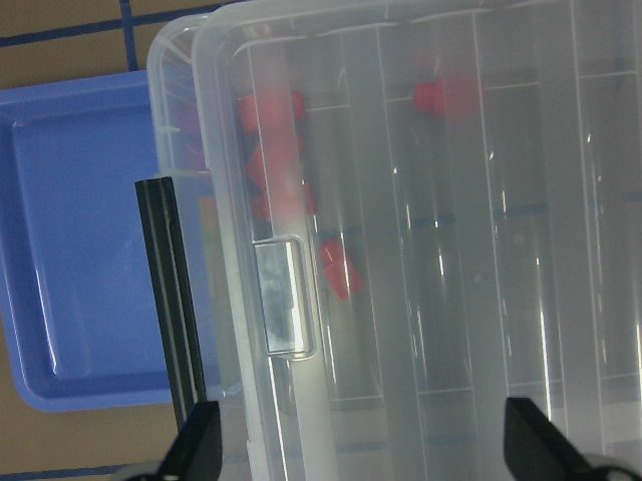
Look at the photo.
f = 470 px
The camera is separated from the surface at (x=542, y=455) by 0.119 m.
From where the picture was taken, the surface at (x=128, y=71) is about 0.467 m away.
The camera is separated from the surface at (x=124, y=399) by 0.480 m.
Seen from the camera, the surface at (x=20, y=448) lies at a depth of 0.518 m.
Measured from the camera, the surface at (x=157, y=447) is 0.509 m away.
